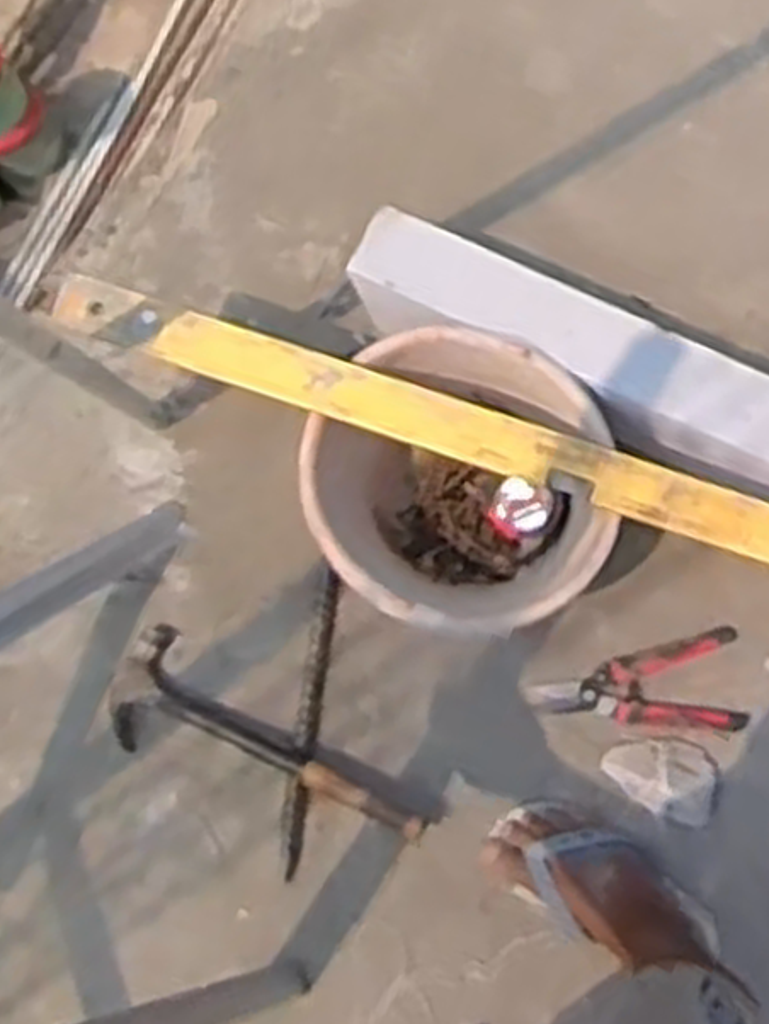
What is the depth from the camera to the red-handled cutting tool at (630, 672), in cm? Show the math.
Opposite edges: (525, 698), (737, 637)
Physical span across the view ≈ 21.6 cm
Span in the image = √((737 − 525)² + (698 − 637)²) = 221 px
Focal length ≈ 1340 px
Distance = focal length × physical span ÷ span in the image = 1340 × 21.6 ÷ 221 = 131.0 cm
